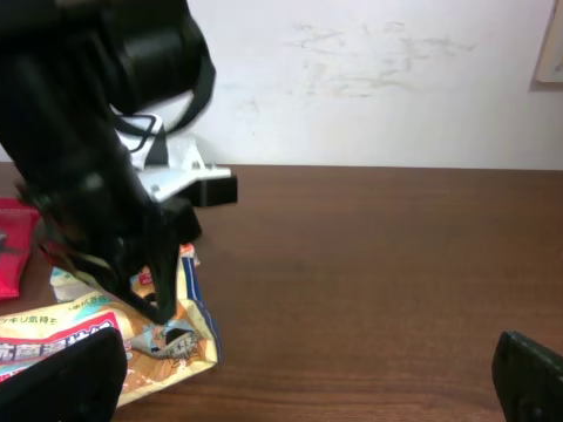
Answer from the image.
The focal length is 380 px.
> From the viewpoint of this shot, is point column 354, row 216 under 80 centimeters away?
Yep
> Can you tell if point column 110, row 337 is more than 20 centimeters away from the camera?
Nope
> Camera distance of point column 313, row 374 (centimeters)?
Looks like 28.5 centimeters.
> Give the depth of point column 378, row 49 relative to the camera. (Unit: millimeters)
Close to 541 millimeters.
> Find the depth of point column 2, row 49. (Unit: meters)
The camera is 0.183 meters from point column 2, row 49.
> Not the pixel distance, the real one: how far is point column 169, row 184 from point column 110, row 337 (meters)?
approx 0.208 meters
